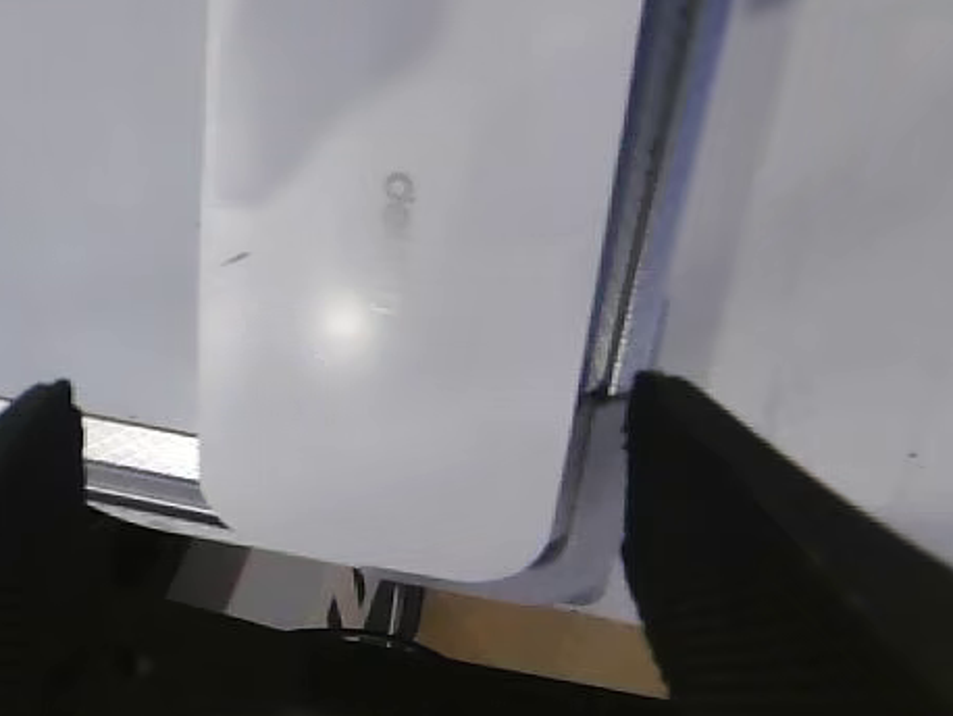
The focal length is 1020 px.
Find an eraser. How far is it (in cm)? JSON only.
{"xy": [427, 165], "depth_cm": 15.2}
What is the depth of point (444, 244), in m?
0.155
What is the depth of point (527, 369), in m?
0.162
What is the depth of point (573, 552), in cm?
19.9
